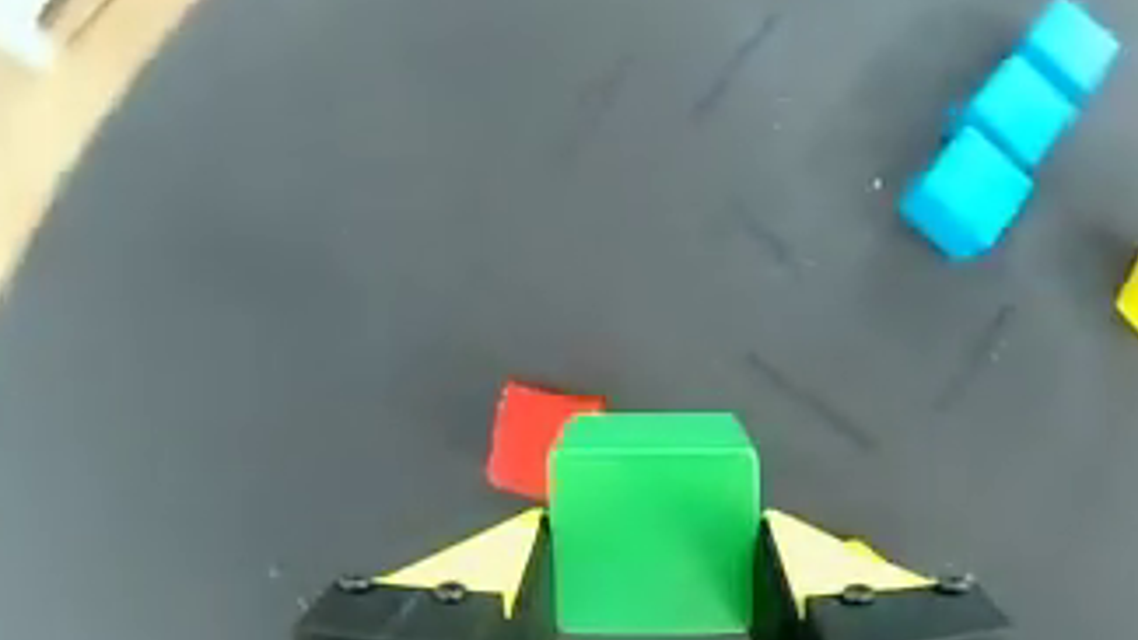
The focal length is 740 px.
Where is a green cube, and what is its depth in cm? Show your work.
Pixel: (653, 515)
Edge pixels: (547, 526), (758, 526)
Apparent span = 758 - 547 = 211 px
True span ≈ 3.1 cm
Distance = focal length × true span / apparent span = 740 × 3.1 / 211 = 10.9 cm
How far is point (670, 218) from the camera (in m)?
0.25
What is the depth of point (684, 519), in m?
0.10
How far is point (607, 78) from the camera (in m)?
0.27
